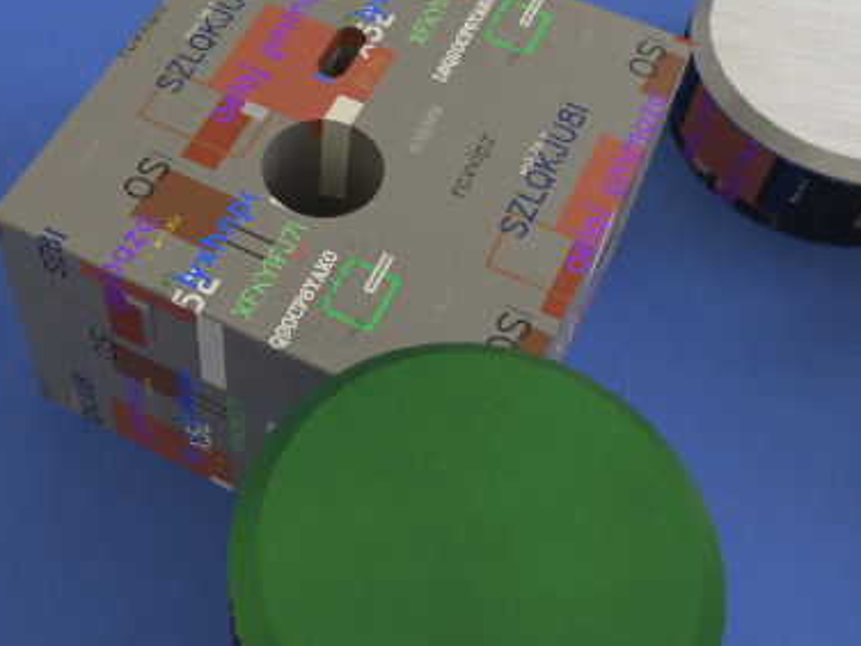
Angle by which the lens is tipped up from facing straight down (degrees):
31°
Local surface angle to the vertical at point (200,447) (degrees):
0°
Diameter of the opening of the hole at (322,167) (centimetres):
2.5 cm
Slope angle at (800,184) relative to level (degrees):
90°
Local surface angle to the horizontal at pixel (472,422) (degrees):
0°
